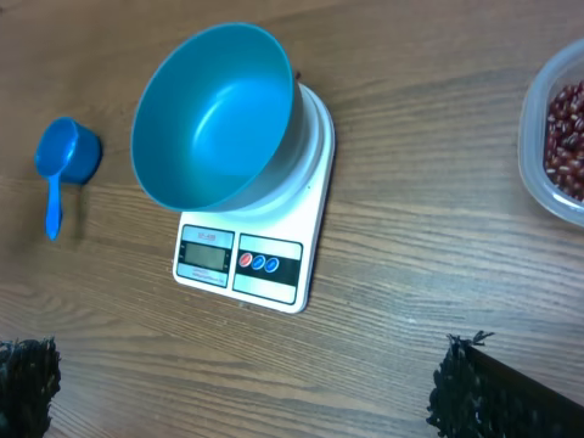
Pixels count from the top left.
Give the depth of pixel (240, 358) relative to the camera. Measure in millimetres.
Around 371mm.
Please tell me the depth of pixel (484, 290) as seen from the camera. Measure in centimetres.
Around 30.3cm.
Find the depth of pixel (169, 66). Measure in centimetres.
Around 35.8cm.
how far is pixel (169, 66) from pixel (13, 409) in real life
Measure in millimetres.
Around 343mm.
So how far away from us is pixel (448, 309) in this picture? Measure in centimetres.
Around 31.0cm.
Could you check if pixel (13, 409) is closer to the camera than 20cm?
Yes.
